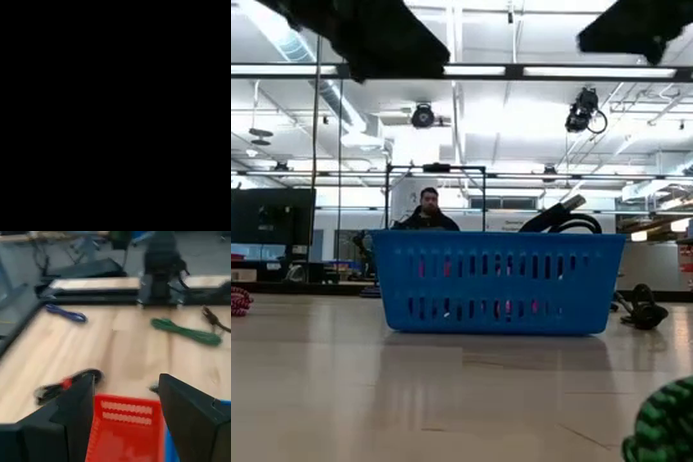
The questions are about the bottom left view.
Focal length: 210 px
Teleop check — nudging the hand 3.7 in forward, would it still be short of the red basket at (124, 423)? Yes
